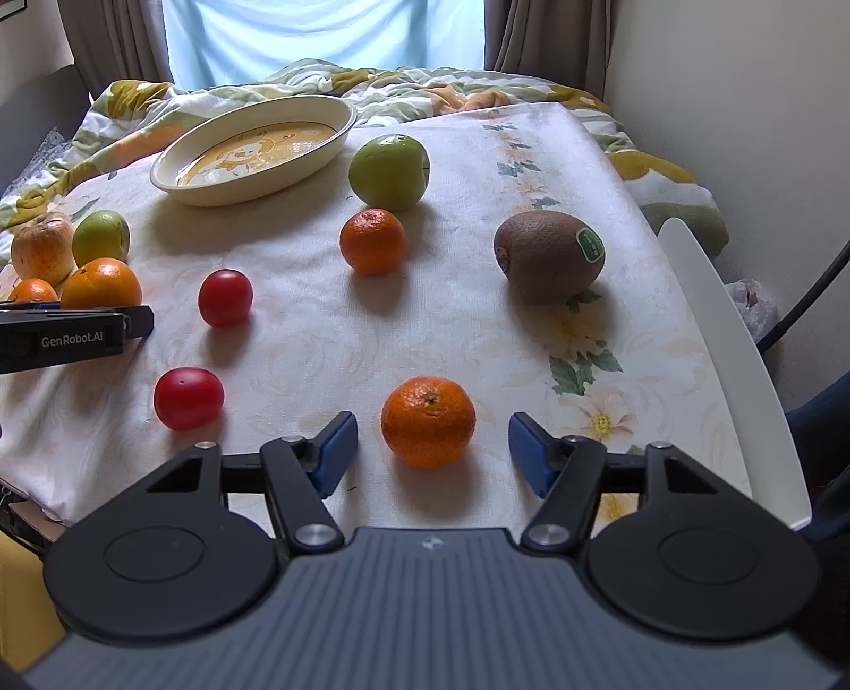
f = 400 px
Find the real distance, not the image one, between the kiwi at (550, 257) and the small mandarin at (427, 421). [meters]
0.101 meters
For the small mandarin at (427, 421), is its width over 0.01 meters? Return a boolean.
True
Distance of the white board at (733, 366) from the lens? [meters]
0.150 meters
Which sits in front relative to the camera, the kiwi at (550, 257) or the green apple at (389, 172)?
The kiwi
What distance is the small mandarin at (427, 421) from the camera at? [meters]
0.135 meters
